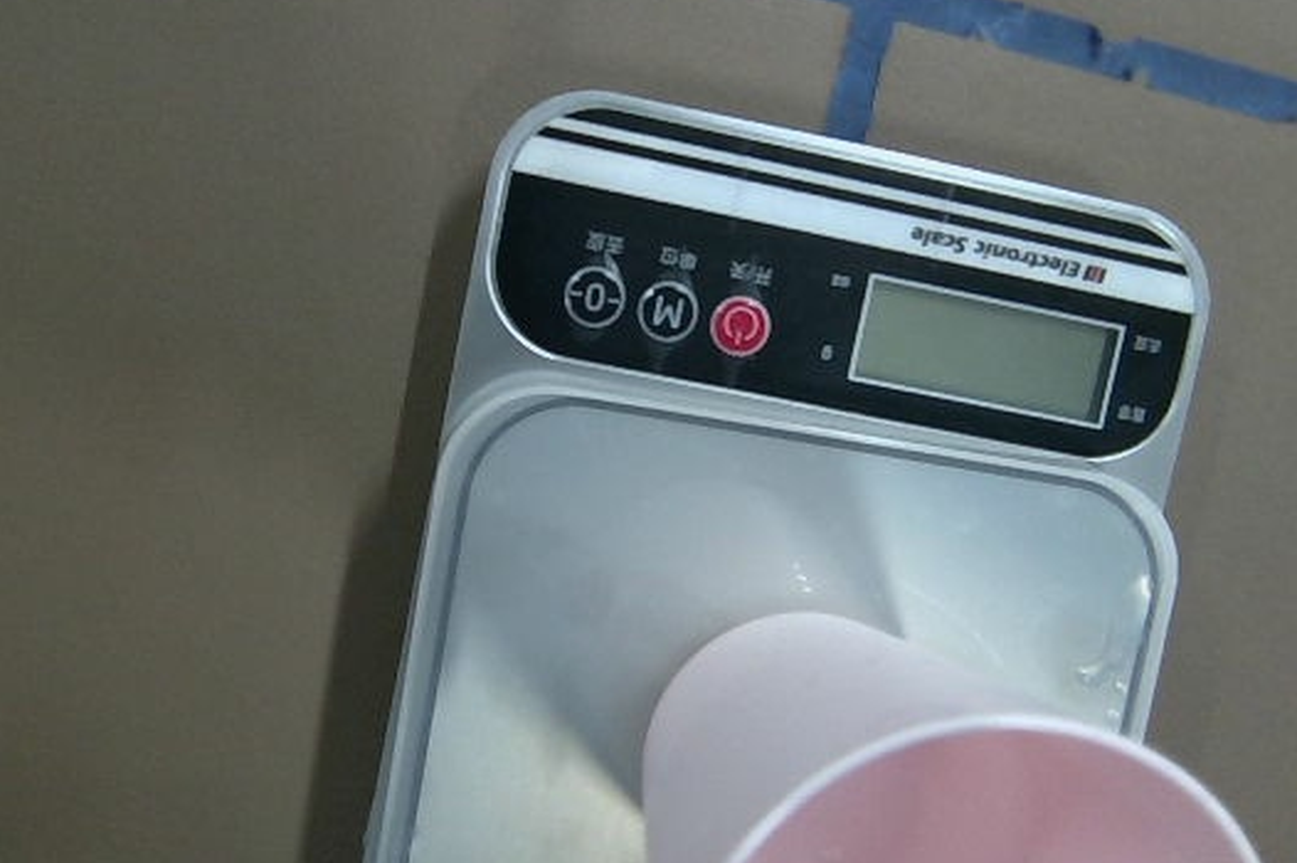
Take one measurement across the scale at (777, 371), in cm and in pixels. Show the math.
Actual size ≈ 14.6 cm
Opposite edges: (426, 531), (1156, 664)
Size in pixels = √((1156 - 426)² + (664 - 531)²) = 742 px
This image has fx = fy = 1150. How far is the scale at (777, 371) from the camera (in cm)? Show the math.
Depth = focal length × actual size / size in pixels = 1150 × 14.6 / 742 = 22.6 cm
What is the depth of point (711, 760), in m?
0.175
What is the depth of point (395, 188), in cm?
23.4
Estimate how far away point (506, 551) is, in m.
0.216
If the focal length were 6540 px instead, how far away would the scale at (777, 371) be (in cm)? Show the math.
Depth = focal length × actual size / size in pixels = 6540 × 14.6 / 742 = 128.7 cm
